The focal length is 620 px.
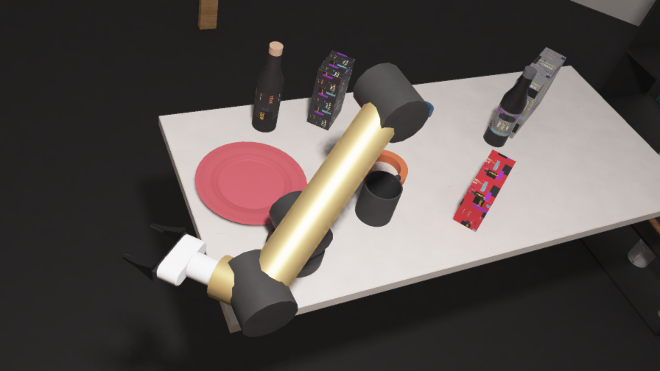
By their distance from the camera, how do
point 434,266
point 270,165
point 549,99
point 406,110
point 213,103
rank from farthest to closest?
point 213,103
point 549,99
point 270,165
point 434,266
point 406,110

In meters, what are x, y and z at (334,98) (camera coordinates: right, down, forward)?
(0.011, -0.206, 1.469)

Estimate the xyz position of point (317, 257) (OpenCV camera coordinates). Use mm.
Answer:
(-26, 142, 1232)

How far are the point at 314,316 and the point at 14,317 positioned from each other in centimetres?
98.1

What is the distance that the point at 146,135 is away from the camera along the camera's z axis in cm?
264.4

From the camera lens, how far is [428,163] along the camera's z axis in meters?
1.536

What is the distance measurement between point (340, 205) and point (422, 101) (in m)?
0.211

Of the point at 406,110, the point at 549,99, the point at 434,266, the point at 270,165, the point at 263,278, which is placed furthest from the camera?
the point at 549,99

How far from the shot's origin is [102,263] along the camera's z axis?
2186 mm

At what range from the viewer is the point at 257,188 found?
1366 mm

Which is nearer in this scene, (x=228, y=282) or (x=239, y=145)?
(x=228, y=282)

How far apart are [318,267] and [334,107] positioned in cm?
42.7

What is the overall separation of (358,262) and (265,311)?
406 mm

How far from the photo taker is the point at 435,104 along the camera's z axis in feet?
5.582

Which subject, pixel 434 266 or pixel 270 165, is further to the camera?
pixel 270 165

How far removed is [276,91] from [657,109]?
1899mm

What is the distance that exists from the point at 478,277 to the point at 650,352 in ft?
2.306

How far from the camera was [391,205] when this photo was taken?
4.322ft

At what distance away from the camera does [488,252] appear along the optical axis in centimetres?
137.5

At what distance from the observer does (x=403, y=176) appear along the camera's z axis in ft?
4.762

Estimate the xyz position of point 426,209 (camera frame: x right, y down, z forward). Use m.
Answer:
(0.223, 0.055, 1.428)

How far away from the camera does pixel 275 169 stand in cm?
141.3
